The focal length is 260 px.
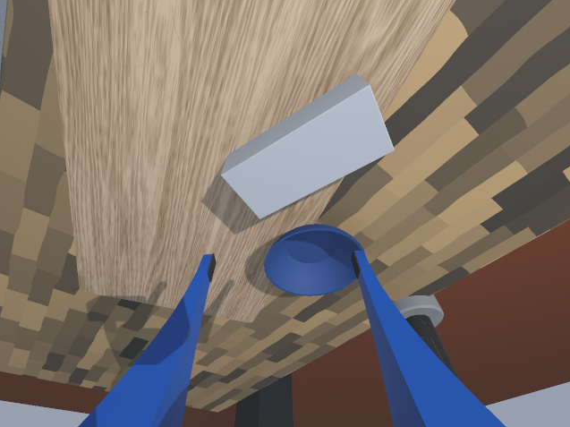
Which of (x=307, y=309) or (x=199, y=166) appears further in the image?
(x=307, y=309)

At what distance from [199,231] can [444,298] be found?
6.736ft

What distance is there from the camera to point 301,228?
0.28 metres

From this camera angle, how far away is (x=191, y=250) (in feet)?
1.11

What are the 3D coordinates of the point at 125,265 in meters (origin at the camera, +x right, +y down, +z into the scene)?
(-0.218, 0.071, 0.353)

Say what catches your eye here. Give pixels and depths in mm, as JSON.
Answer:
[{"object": "bowl", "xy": [312, 260], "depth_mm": 351}, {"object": "box", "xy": [310, 149], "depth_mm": 211}]

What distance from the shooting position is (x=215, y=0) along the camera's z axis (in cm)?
18.4

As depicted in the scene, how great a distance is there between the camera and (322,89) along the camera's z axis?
0.728 feet

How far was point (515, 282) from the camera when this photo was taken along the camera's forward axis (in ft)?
5.74

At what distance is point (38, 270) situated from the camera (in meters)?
0.36

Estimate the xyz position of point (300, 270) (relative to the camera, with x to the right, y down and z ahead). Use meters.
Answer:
(0.020, 0.078, 0.352)

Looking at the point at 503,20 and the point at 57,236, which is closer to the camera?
the point at 503,20

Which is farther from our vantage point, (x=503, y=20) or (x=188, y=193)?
(x=188, y=193)

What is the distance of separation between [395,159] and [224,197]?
0.19 meters

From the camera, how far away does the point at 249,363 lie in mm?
554

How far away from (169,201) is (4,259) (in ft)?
0.84

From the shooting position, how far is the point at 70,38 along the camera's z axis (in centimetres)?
19.6

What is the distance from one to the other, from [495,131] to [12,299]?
668mm
